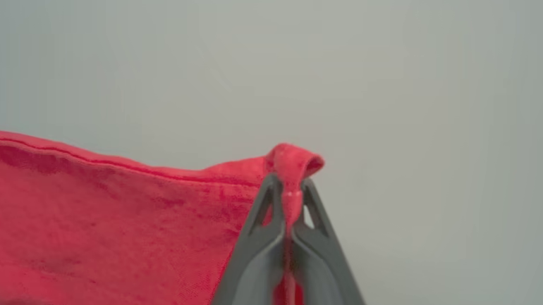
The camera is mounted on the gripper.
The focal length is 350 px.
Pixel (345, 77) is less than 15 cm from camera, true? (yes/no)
no
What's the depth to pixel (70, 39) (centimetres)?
51.4 cm
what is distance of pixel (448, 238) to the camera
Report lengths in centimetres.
39.4 cm
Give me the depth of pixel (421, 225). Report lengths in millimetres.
402 mm
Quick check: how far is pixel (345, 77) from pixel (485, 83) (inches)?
5.2 in
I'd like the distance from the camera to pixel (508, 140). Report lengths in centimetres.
33.1 cm
